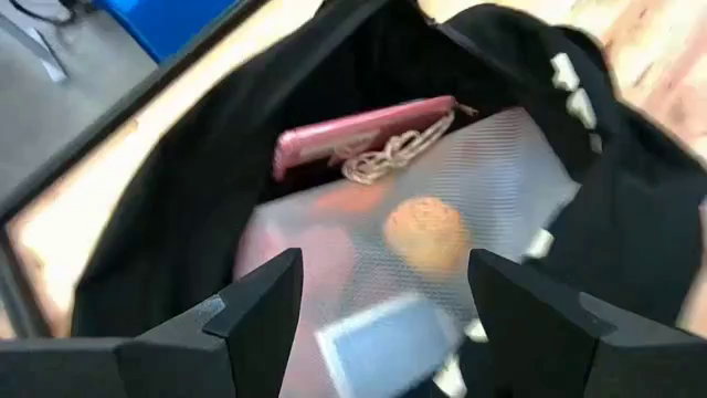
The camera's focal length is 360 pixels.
- How far into the scene is the spot at pixel 19,72, counting from the camera? Roughly is fine. Tell me briefly.
- Roughly 226 cm from the viewpoint.
- Tell me the distance from the viewpoint to the spot at pixel 530,56. Roughly is fine. Tell me briefly.
- Estimated at 25 cm.
- how far away is the spot at pixel 306,34 from the camera in this shot
Roughly is fine. Tell me briefly.
- It's about 27 cm away.
- So how far away from us is the spot at pixel 83,243 in this picture? Roughly is fine. Tell me briefly.
- Around 41 cm.
- The spot at pixel 99,73 is how far from the camera? Roughly is fine. Tell me briefly.
- Maybe 207 cm.
- Distance from the spot at pixel 493,305 to the spot at pixel 19,72? Roughly is fine. Tell me briefly.
- 319 cm or so.
- Guess how far the spot at pixel 166,106 is from the lens. Roughly is fine. Tell me briefly.
- I'd say 48 cm.
